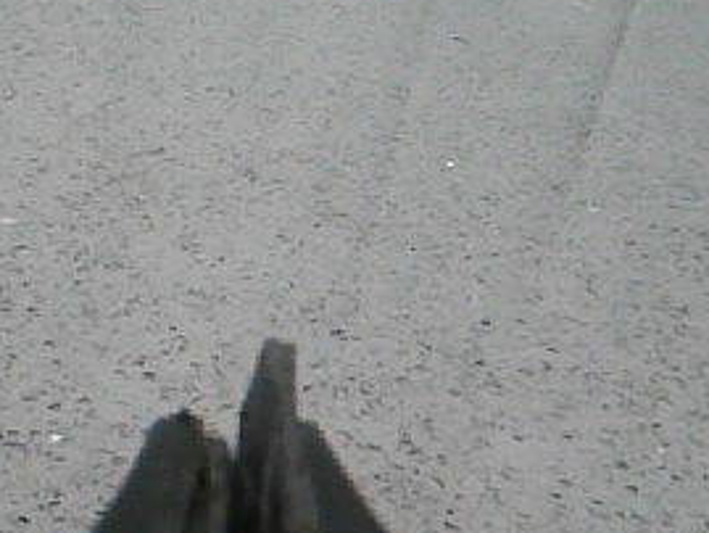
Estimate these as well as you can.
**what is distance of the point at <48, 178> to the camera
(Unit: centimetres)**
33.9

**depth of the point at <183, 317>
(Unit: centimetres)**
29.1

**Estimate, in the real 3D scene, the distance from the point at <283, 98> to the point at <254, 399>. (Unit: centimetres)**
30.7

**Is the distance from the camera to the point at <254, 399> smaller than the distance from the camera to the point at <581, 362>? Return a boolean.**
true

